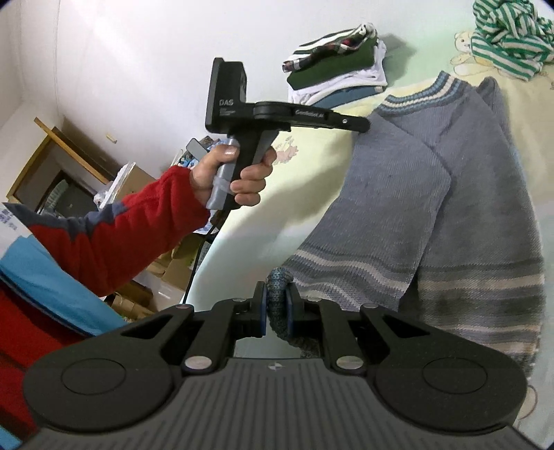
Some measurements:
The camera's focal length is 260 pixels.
Measured from the camera, the point at (418, 222) sits behind the point at (132, 341) by 16.0 centimeters.
The point at (276, 166) has a depth from the camera of 53.1 centimeters.
Looking through the camera, the point at (98, 70) is about 93.9 centimeters away.
Between the point at (331, 11) and the point at (409, 252), the more distant from the lens is the point at (331, 11).
The camera depth at the point at (165, 189) is 32.8 centimeters.
